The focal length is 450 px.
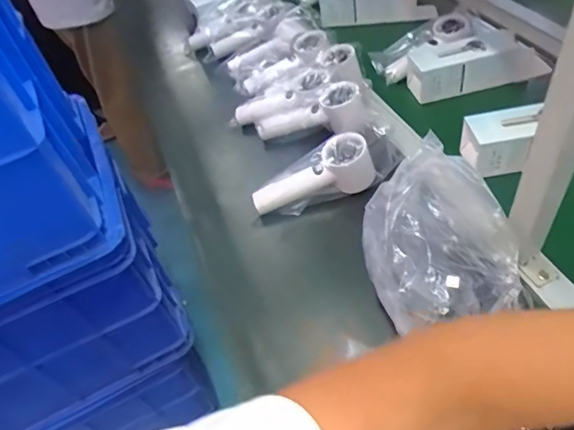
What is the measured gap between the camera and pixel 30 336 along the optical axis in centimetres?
74.2

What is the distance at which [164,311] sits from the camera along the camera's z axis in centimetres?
85.8

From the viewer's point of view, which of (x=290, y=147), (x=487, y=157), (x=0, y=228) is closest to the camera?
(x=487, y=157)

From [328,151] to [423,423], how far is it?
0.39 m

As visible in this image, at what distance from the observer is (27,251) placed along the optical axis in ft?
2.12

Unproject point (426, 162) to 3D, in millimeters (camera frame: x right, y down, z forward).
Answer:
(137, -51, 428)

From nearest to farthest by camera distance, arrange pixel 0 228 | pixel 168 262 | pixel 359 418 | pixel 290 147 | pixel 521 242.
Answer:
pixel 359 418 < pixel 521 242 < pixel 0 228 < pixel 290 147 < pixel 168 262

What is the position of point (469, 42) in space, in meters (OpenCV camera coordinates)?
(0.296, -0.281, 0.707)

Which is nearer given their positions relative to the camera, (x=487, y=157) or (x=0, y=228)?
(x=487, y=157)

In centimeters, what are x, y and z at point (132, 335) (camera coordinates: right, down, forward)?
(-27.0, 21.5, 84.7)

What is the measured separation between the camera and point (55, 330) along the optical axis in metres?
0.76

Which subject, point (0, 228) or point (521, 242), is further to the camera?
point (0, 228)

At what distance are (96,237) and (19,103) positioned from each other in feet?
0.66

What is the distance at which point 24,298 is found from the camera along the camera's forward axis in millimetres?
678

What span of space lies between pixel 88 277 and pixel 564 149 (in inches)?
25.46

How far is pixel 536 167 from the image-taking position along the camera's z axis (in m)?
0.37

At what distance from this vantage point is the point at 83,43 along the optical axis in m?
1.36

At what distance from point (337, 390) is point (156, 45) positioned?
4.425 feet

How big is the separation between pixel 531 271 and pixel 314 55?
0.47 meters

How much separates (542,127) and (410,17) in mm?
650

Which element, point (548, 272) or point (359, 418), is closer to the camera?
point (359, 418)

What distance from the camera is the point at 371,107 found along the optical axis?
0.64 meters

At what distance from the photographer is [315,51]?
729 millimetres
